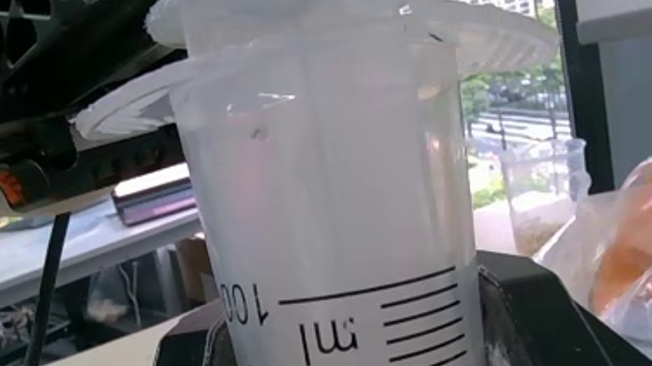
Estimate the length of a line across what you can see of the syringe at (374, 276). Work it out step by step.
Physical size ~ 3.1 cm
Edges: (224, 309), (475, 255)
Size in pixels = sqrt((475 - 224)**2 + (309 - 255)**2) = 257 px
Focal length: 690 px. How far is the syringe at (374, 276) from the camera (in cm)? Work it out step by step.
Depth = focal length * physical size / size in pixels = 690 * 3.1 / 257 = 8.3 cm
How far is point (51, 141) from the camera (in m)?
0.108
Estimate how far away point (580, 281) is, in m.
0.366
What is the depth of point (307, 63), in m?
0.071
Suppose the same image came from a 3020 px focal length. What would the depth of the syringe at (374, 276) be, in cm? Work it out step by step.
Depth = focal length * physical size / size in pixels = 3020 * 3.1 / 257 = 36.4 cm
